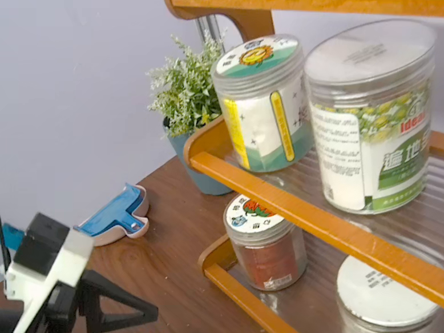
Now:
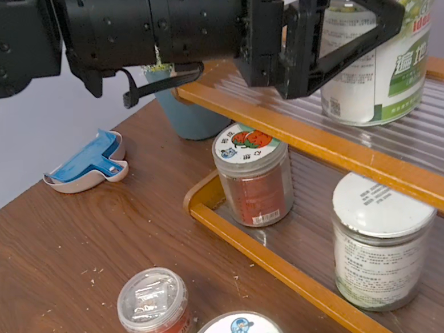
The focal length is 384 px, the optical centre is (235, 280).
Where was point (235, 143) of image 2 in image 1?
[246, 210]
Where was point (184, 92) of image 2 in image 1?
[195, 162]
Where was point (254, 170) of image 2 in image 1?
[263, 239]
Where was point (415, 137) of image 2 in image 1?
[420, 222]
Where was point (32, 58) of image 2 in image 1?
moved
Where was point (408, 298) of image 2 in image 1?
out of view
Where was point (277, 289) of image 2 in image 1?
out of view
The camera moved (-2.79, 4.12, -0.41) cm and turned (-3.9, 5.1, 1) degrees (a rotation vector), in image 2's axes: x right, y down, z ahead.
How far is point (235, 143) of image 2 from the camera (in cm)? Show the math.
Same point in image 1: (246, 210)
Lens distortion: small, but non-square pixels can throw off triangulation
Depth by eye ≈ 42.8 cm
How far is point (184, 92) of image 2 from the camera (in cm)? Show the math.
Same point in image 1: (195, 162)
Lens distortion: small, but non-square pixels can throw off triangulation
Depth by eye ≈ 41.1 cm
